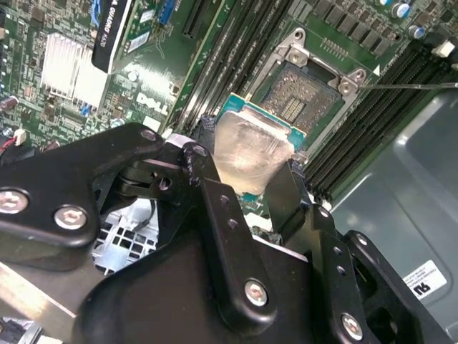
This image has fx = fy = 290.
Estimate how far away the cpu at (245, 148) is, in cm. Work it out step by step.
Physical span ≈ 3.9 cm
Opposite edges: (214, 130), (278, 167)
Span in the image = √((278 − 214)² + (167 − 130)²) = 74 px
Depth = focal length × physical span ÷ span in the image = 290 × 3.9 ÷ 74 = 15.3 cm
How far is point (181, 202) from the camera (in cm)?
10.2
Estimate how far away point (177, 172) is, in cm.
10.6
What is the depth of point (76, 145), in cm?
8.1
